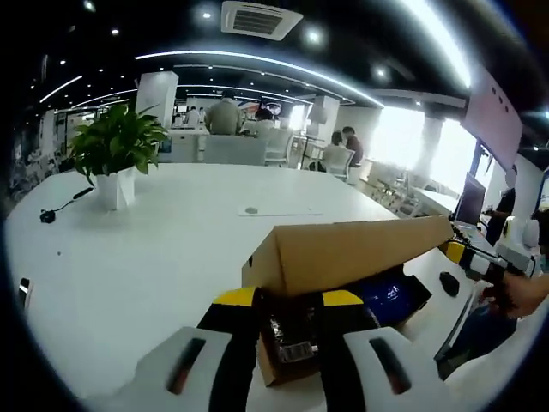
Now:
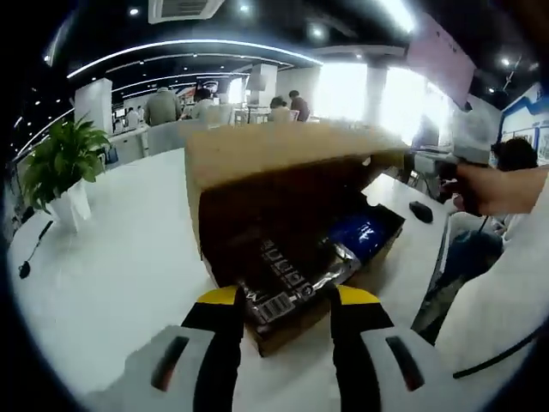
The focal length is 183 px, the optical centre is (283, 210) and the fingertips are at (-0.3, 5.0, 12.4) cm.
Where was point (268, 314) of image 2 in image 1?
[290, 356]
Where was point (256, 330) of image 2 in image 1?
[274, 358]
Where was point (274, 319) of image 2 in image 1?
[294, 361]
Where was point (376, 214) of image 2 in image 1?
[407, 283]
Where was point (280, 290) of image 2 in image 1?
[305, 339]
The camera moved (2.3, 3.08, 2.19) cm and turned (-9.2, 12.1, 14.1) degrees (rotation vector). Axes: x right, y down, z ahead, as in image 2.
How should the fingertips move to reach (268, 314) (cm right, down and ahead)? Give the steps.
In image 1: (290, 356)
Lens distortion: too large to triangulate
Depth by eye ≈ 15.7 cm
Right of the camera ≈ -1.5 cm
Down from the camera ≈ 10.2 cm
Offset = (right, down, depth) - fingertips = (-1.5, 10.2, 15.7) - (-0.3, 5.0, 12.4) = (-1.2, 5.2, 3.3) cm
Would closing now pinch that exact spot? no
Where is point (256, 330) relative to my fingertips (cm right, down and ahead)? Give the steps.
In image 1: (274, 358)
Lens distortion: too large to triangulate
Depth by eye ≈ 14.1 cm
Right of the camera ≈ -2.6 cm
Down from the camera ≈ 11.1 cm
Offset = (right, down, depth) - fingertips = (-2.6, 11.1, 14.1) - (-0.3, 5.0, 12.4) = (-2.3, 6.1, 1.7) cm
Would closing now pinch that exact spot? no
